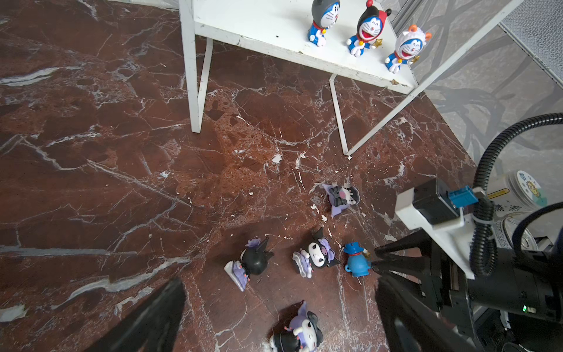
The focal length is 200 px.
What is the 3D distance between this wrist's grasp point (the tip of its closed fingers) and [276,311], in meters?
0.19

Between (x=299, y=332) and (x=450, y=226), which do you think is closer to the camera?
(x=450, y=226)

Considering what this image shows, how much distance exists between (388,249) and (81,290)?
0.37m

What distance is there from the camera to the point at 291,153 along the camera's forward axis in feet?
1.19

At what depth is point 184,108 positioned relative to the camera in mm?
333

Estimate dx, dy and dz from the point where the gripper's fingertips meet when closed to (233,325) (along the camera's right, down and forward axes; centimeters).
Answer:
(-5.4, 11.6, 13.9)

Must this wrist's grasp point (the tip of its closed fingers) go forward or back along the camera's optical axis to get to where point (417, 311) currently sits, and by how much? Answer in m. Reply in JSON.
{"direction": "back", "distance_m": 0.025}

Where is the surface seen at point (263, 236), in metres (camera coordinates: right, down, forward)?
(-0.025, 0.084, 0.286)

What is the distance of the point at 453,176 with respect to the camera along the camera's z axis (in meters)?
0.49

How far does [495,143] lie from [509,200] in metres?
0.37

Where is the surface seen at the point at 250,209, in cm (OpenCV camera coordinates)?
(-4.5, 4.8, 29.7)

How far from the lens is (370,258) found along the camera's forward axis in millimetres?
325

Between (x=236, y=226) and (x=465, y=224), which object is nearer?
(x=465, y=224)

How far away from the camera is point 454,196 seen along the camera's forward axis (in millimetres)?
185

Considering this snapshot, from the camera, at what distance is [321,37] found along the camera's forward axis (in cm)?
22.7

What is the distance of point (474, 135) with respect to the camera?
58.8cm

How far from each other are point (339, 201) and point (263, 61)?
330 millimetres

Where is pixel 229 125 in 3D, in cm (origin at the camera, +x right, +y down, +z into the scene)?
(-8.9, -8.0, 34.6)

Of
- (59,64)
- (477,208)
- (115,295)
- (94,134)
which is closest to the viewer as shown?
(477,208)

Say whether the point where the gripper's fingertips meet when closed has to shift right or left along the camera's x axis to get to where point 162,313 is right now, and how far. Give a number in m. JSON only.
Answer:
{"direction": "left", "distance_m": 0.046}

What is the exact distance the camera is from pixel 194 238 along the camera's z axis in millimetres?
259

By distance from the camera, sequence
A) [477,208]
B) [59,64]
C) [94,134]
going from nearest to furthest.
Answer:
[477,208] < [94,134] < [59,64]

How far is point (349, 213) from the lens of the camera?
34.9 centimetres

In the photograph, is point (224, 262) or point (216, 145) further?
point (216, 145)

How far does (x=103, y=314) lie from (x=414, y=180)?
1.793ft

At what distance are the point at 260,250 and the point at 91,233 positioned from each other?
0.20 m

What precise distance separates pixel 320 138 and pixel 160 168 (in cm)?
28.5
